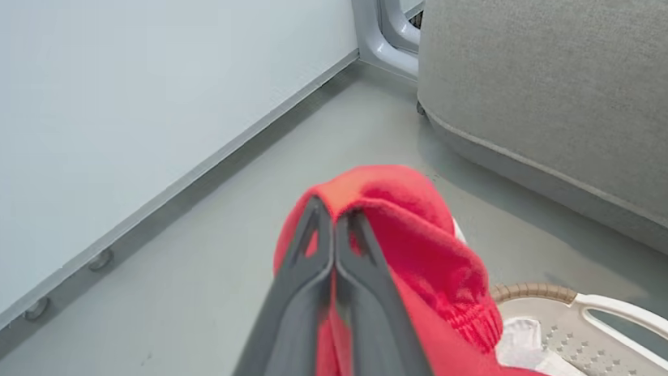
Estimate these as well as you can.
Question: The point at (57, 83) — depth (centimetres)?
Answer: ~39.1 centimetres

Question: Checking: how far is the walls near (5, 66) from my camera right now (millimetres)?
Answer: ~351 millimetres

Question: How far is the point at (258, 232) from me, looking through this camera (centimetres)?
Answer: ~56.6 centimetres

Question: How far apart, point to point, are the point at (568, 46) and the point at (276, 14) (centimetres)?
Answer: ~36.9 centimetres

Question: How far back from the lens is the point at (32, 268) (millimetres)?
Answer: ~456 millimetres

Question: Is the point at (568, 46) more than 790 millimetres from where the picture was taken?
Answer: No

